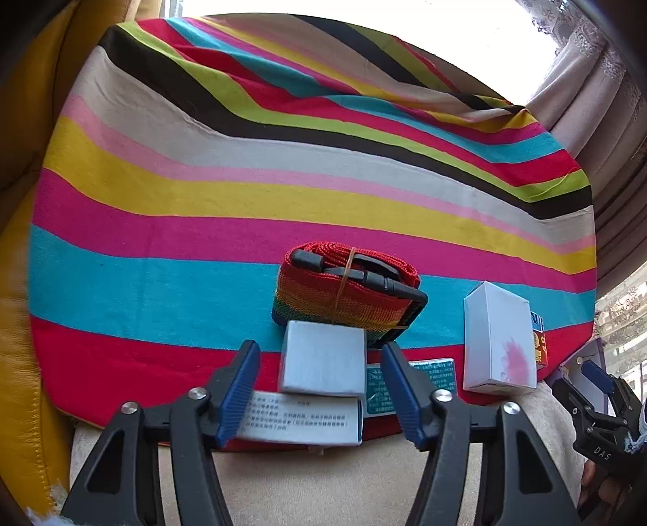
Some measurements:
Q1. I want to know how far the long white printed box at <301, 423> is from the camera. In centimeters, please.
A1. Roughly 9.9 cm.

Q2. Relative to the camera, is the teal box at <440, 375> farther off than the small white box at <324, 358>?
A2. Yep.

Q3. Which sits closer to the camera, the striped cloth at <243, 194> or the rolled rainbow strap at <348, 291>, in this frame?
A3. That would be the rolled rainbow strap.

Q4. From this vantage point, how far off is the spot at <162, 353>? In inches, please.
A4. Approximately 5.1 in.

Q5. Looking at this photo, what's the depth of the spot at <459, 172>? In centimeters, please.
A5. About 31.7 cm from the camera.

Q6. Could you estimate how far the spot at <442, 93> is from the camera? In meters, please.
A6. 0.372 m from the camera.

